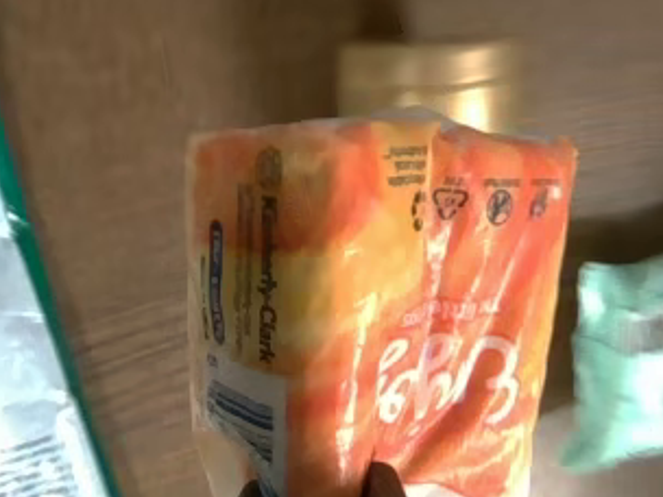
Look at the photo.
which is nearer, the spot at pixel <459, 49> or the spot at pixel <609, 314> I'd say the spot at pixel <459, 49>.
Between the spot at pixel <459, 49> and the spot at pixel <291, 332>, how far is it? They're about 12.6cm apart.
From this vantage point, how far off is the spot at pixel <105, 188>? Roughly 20.0cm from the viewpoint.
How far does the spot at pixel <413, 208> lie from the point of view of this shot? 8.1cm or so.
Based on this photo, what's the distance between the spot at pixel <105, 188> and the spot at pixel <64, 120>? About 2.1cm, straight-line.
